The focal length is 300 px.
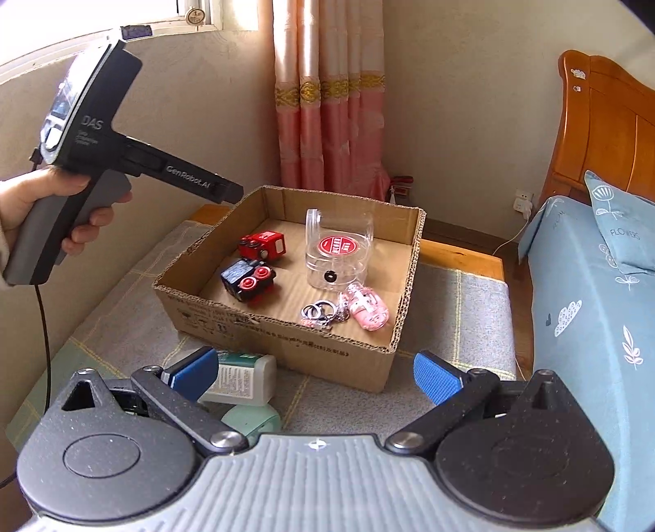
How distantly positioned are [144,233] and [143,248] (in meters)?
0.027

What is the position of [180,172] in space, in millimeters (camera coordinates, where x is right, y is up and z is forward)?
(-92, 73, 180)

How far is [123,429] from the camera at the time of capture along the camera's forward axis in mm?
52

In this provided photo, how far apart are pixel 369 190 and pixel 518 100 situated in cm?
75.8

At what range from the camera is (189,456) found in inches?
1.91

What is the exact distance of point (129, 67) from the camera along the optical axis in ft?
0.420

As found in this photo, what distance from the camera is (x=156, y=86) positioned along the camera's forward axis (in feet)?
1.227

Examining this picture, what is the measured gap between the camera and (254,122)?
65.5 centimetres

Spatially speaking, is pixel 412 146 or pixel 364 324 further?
pixel 412 146

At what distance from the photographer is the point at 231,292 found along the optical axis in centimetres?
35.8

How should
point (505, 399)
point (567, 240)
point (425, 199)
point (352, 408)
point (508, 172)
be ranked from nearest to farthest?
point (505, 399) → point (352, 408) → point (567, 240) → point (508, 172) → point (425, 199)

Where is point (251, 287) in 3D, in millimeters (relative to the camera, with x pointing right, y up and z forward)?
(-75, -6, 336)

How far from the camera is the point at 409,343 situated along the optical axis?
324mm

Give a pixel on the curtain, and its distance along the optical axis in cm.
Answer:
(328,102), 66.4 cm

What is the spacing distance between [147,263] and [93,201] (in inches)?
11.01

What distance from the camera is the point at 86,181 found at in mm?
155

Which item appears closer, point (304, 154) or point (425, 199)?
point (304, 154)

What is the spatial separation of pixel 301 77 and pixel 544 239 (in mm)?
960
